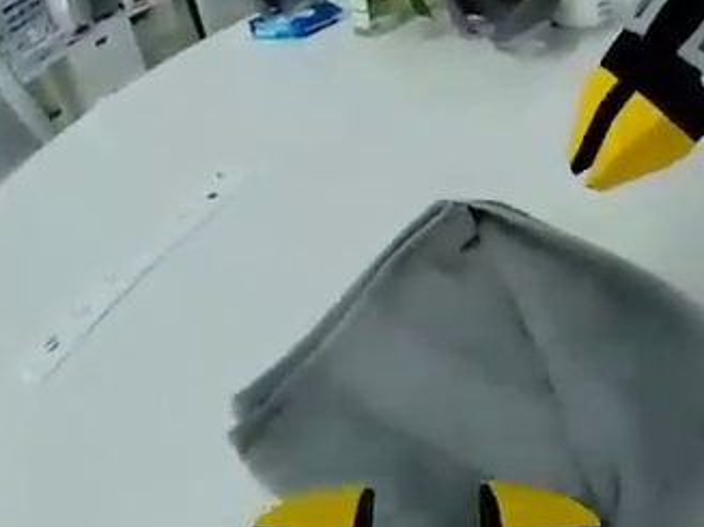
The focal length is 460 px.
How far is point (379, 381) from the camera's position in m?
0.22

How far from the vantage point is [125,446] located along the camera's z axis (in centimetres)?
25.1

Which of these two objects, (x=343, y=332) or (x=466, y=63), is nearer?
(x=343, y=332)

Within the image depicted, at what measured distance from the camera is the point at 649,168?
0.495 ft

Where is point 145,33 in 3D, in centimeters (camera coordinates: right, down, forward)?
(-192.7, -199.6, 338.0)

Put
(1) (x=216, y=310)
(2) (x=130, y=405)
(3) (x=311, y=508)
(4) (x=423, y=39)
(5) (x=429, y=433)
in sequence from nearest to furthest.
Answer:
(3) (x=311, y=508)
(5) (x=429, y=433)
(2) (x=130, y=405)
(1) (x=216, y=310)
(4) (x=423, y=39)

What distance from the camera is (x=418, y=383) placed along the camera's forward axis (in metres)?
0.22

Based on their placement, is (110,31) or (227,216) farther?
(110,31)

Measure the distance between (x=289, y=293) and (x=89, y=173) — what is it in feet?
1.43

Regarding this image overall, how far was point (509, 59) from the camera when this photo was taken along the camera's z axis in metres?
0.51

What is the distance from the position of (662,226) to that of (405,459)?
0.791 feet

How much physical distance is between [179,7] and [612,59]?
429.4cm

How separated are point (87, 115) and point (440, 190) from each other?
0.78 metres

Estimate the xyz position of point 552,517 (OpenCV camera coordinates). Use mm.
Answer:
(41, 56, 81)

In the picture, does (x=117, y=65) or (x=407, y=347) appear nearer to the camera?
(x=407, y=347)

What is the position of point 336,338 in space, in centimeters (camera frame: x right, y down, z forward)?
(-0.9, 4.0, 24.1)

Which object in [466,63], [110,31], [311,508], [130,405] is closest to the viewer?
[311,508]

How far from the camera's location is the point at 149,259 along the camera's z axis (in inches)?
14.77

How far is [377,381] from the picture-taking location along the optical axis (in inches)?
8.78

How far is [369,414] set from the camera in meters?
0.21

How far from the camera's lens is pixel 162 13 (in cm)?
340.2

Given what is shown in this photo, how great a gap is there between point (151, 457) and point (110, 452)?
37mm

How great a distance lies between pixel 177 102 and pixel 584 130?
2.068 feet
